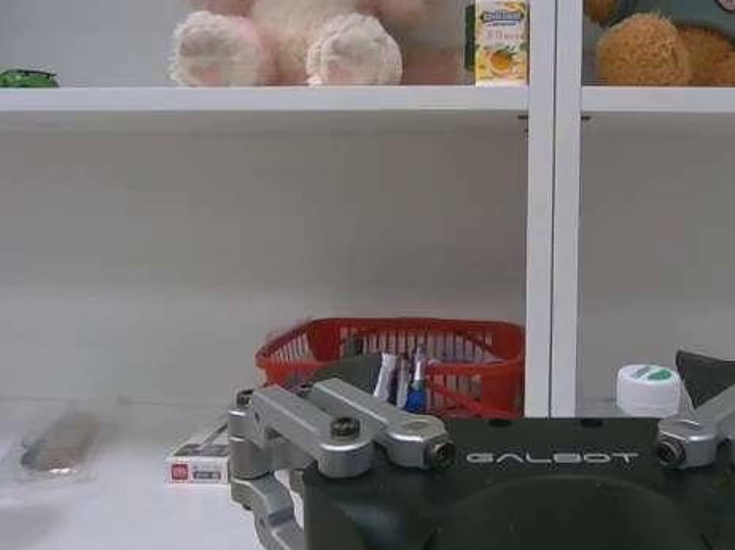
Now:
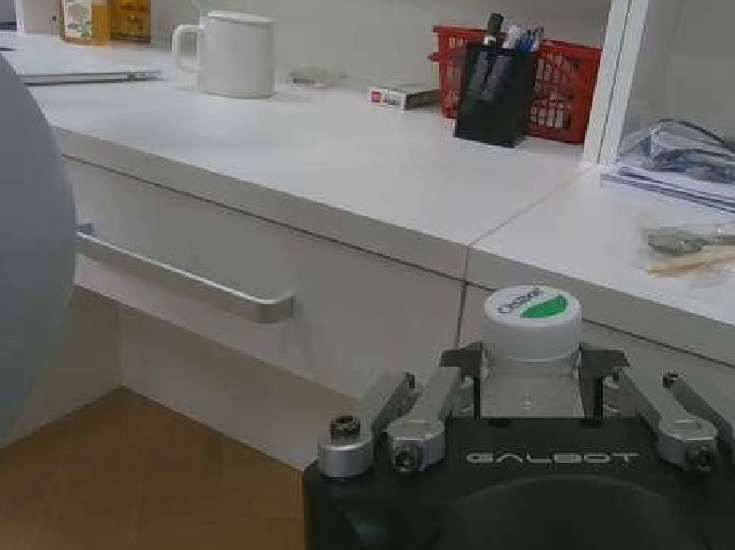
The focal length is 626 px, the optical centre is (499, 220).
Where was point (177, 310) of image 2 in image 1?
out of view
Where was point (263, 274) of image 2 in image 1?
out of view
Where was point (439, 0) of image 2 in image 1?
[252, 285]
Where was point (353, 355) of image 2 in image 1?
out of view
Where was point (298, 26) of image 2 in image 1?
[40, 342]
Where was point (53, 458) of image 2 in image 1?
out of view
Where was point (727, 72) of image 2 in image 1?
[642, 326]
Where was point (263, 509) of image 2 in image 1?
out of view
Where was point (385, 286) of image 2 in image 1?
out of view
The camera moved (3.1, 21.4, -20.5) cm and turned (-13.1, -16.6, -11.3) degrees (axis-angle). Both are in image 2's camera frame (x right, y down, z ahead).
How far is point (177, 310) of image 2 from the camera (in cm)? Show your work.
Match in image 1: out of view, so can't triangulate
Depth by eye ≈ 52.3 cm
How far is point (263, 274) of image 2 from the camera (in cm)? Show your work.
Match in image 1: out of view, so can't triangulate
Depth by eye ≈ 47.3 cm
